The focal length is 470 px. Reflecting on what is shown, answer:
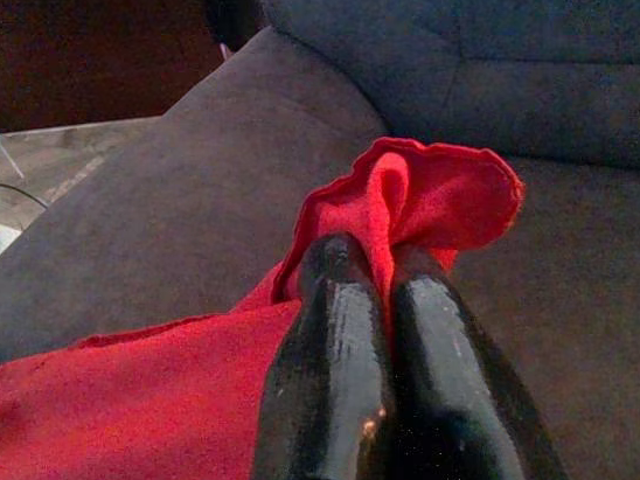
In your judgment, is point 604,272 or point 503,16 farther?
point 503,16

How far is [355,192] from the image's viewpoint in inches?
3.84

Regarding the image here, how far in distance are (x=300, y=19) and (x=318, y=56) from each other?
0.056 metres

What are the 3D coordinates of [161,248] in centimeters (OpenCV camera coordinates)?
(-13.9, 0.7, 41.2)

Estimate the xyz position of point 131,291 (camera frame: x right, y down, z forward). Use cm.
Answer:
(-15.5, 4.2, 38.4)

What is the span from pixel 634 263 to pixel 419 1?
0.379m

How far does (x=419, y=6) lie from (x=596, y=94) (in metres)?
0.231

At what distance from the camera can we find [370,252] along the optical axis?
0.082 m

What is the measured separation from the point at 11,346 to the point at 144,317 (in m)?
0.103

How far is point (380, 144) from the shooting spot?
93mm

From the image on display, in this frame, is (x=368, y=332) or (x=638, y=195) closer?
(x=368, y=332)

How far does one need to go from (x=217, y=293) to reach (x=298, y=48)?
0.410 m

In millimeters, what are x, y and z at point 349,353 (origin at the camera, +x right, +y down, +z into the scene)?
(4, 14, 58)

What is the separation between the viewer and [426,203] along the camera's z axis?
0.323 ft

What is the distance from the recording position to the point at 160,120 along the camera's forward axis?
56.6cm

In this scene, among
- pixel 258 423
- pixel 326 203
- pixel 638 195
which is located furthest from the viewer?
pixel 638 195

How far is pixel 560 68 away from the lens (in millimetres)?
552

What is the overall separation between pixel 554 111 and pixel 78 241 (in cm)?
54.3

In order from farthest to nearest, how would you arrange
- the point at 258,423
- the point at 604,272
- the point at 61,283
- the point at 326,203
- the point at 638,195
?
1. the point at 638,195
2. the point at 604,272
3. the point at 61,283
4. the point at 326,203
5. the point at 258,423

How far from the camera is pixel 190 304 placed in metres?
0.394

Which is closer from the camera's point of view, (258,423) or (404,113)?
(258,423)

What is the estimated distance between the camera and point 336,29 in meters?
0.624

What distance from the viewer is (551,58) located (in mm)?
552
